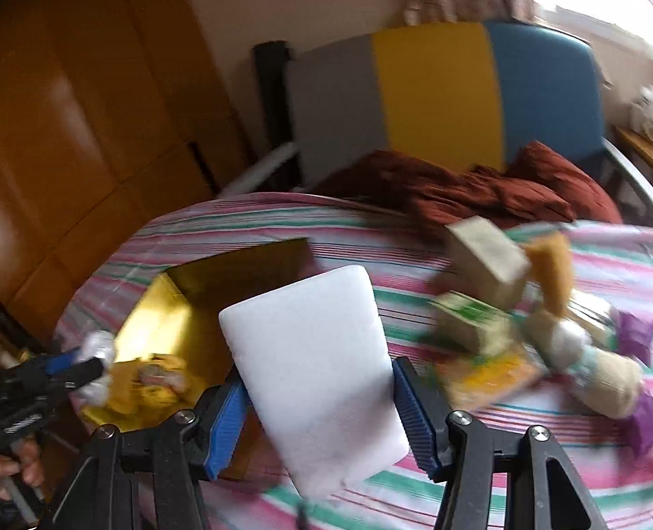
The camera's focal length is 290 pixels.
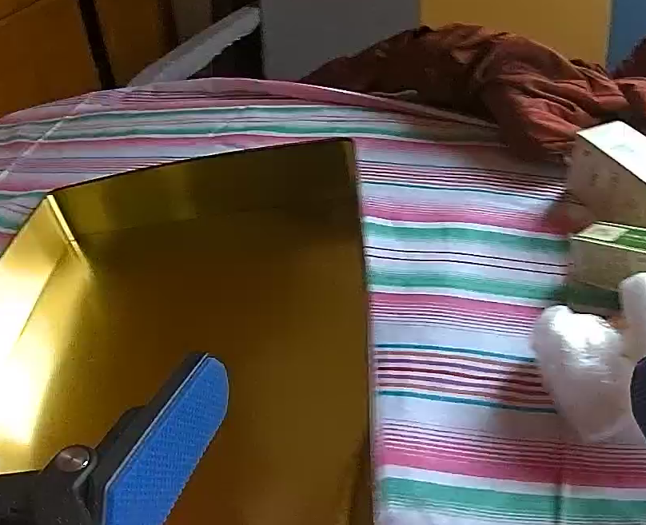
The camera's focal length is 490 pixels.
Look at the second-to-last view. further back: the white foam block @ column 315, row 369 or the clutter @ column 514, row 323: clutter
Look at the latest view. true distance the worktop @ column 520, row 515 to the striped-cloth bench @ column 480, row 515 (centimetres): 1.8
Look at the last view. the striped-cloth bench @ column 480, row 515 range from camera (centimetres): 18.7
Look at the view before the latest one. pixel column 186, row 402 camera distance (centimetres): 26.5
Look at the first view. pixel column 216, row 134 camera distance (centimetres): 127.7
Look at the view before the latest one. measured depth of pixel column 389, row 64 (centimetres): 73.2
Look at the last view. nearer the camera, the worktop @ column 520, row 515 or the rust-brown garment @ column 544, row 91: worktop
